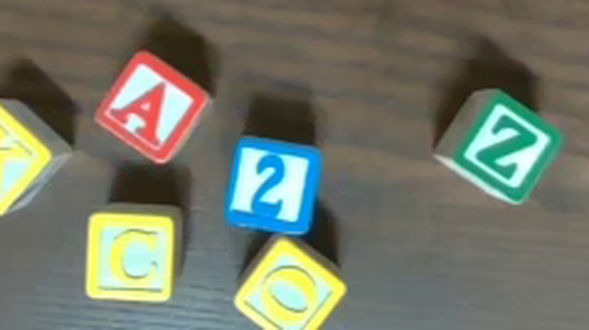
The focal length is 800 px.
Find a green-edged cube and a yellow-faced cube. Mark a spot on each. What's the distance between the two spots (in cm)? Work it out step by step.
Green-edged cube: pixel (501, 144), depth ≈ 27.7 cm
Yellow-faced cube: pixel (294, 291), depth ≈ 27.9 cm
Offset across the image ≈ 8.8 cm
Depth offset = 27.9 - 27.7 = 0.2 cm
Straight-line distance = sqrt(offset across the image^2 + depth offset^2) = sqrt(8.8^2 + 0.2^2) = 8.8 cm
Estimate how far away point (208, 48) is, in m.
0.306
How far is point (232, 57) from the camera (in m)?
0.306
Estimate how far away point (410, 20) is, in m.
0.306
